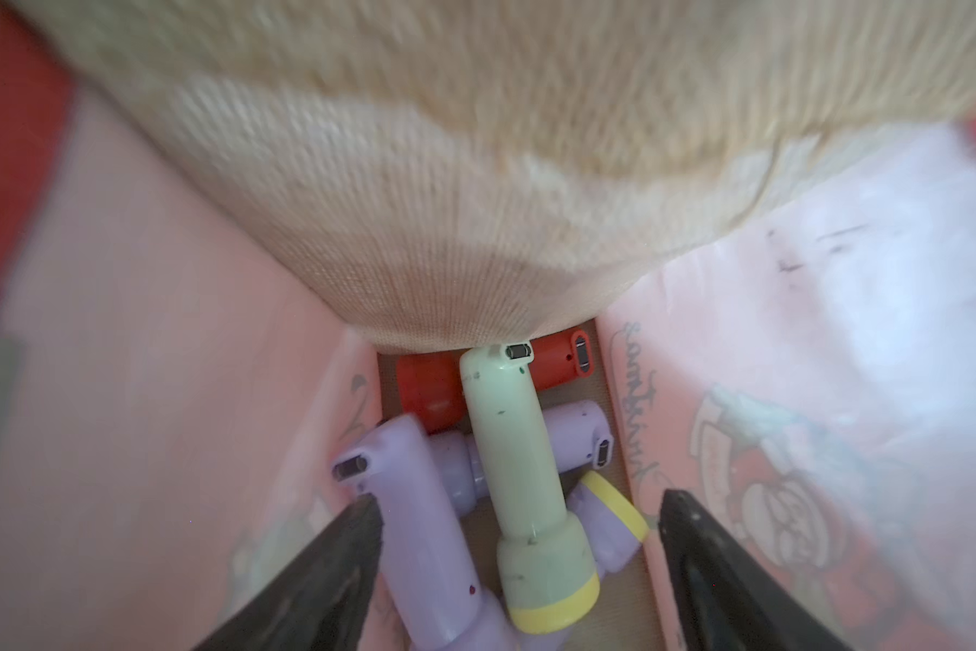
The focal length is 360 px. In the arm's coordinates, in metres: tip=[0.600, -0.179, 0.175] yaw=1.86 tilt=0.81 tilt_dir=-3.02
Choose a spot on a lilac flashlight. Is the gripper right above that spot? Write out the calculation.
Lilac flashlight: at (453, 616)
Where the gripper would land: (486, 484)
Offset right in the image ≈ -0.014 m
Offset up in the image ≈ -0.051 m
Image right, in the arm's axes = (cos(yaw), sin(yaw)) = (cos(1.86), sin(1.86)) = (-0.285, 0.958)
Image up, in the arm's axes = (-sin(yaw), cos(yaw)) = (-0.958, -0.285)
Move = offset right · image right + offset up · image up = -0.014 · (-0.285, 0.958) + (-0.051) · (-0.958, -0.285) = (0.053, 0.001) m
New position = tip + move = (0.600, -0.179) + (0.053, 0.001) = (0.653, -0.178) m
Length of the move = √(0.053² + 0.001²) = 0.053 m
Lined up (within 0.02 m)? 0.053 ≥ 0.02, so no
